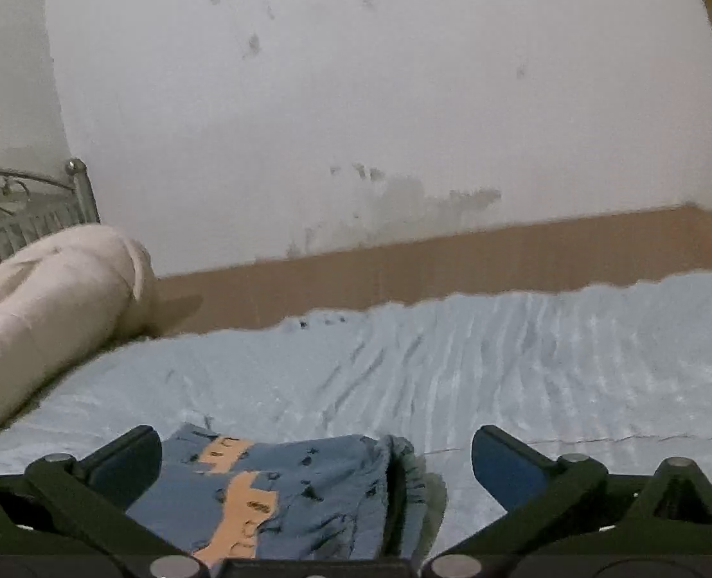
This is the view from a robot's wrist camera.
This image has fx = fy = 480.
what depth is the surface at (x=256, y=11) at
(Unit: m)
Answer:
about 1.308 m
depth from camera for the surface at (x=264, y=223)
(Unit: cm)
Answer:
about 154.9 cm
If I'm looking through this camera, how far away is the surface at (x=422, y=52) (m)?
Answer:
about 1.216 m
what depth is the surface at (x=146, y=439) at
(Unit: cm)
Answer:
about 11.1 cm
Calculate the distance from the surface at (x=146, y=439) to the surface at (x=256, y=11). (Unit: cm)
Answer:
about 152.8 cm
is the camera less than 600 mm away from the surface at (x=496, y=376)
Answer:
yep
